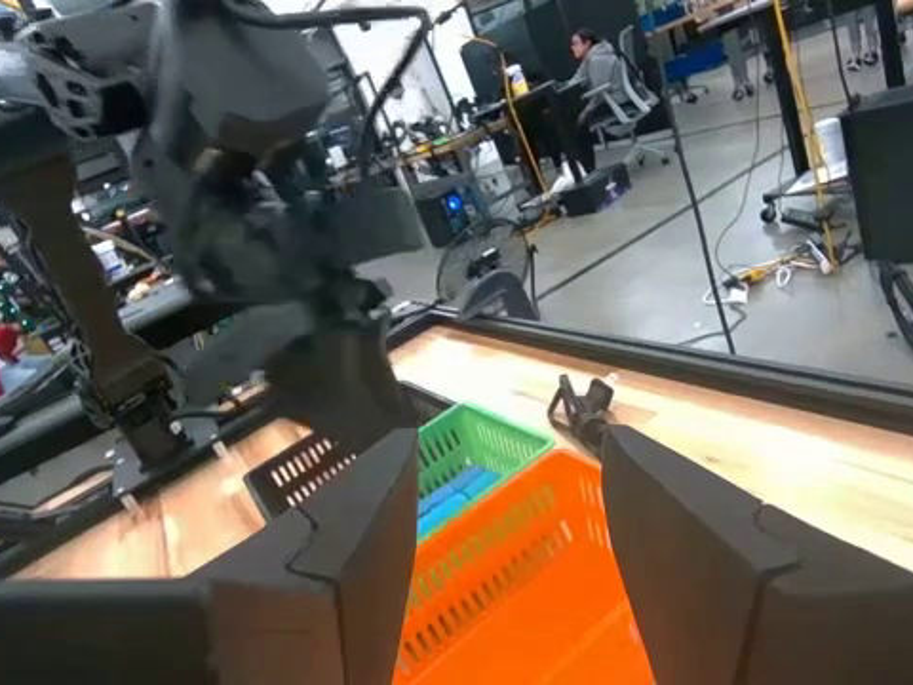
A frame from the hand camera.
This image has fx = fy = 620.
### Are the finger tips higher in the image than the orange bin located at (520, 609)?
Yes.

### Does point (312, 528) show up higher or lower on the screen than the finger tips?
In the photo, point (312, 528) appears lower than the finger tips.

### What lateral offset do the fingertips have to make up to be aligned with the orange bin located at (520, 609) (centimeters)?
Should be 2.2 cm to the right.

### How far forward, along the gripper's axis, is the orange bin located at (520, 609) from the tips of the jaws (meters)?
Roughly 0.155 m ahead of the tips.

